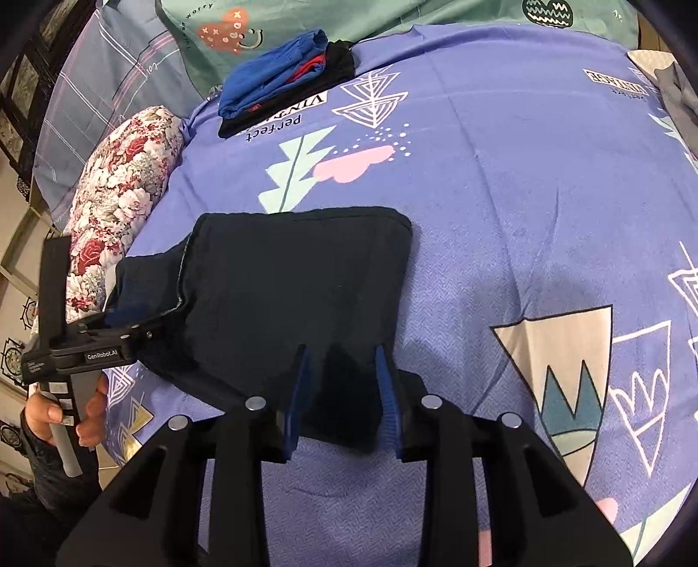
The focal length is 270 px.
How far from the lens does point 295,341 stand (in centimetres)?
15.5

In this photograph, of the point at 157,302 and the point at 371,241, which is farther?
the point at 157,302

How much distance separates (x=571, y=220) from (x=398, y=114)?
0.753 feet

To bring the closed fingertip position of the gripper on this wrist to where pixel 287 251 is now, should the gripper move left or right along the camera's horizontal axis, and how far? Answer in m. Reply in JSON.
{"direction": "left", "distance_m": 0.041}

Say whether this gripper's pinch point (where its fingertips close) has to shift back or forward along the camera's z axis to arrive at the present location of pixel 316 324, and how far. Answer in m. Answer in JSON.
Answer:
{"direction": "forward", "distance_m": 0.025}

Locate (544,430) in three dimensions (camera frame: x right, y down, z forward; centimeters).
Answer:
(9.8, 7.2, 9.1)

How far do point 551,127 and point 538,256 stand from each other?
0.568 ft

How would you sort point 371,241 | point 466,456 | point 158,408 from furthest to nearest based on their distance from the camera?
point 158,408, point 371,241, point 466,456

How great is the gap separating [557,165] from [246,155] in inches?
15.89

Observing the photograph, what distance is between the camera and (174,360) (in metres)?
0.188

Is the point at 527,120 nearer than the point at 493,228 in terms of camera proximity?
No

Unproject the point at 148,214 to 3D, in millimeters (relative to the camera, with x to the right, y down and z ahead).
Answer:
(-451, -160, 480)

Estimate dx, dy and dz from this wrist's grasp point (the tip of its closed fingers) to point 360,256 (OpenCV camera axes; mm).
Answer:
(8, -54, 34)

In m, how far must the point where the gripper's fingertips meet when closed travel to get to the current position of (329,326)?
0.028

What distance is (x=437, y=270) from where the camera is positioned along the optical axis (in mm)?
166

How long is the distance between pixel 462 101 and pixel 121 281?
53.2cm

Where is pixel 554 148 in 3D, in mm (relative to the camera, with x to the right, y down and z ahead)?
(196, -127, 169)

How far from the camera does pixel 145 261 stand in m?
0.299

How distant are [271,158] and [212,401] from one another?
12.06 inches

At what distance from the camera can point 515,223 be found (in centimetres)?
15.8

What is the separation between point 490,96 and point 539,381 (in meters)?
0.310

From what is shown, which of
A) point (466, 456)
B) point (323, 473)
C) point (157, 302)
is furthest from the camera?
point (157, 302)

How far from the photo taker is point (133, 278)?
0.299 metres

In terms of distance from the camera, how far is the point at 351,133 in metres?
0.288

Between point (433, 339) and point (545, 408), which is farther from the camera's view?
point (433, 339)

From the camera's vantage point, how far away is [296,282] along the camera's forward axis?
0.559 ft

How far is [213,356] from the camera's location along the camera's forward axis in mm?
173
